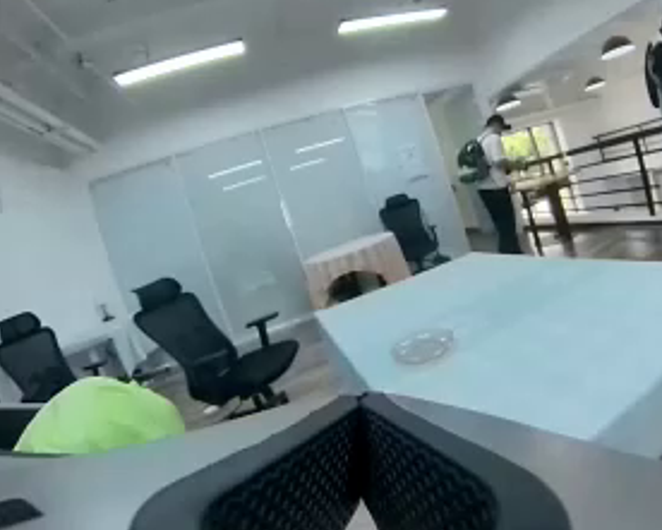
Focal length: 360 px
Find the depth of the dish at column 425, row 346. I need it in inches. approx. 33.2 inches
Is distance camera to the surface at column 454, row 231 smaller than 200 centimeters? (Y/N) N
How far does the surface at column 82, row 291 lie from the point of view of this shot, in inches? approx. 136.0 inches
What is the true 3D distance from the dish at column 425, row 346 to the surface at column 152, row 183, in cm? approx. 398.3 centimeters
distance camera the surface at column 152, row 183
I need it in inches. approx. 154.5 inches
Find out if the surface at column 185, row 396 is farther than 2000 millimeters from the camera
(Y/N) Y
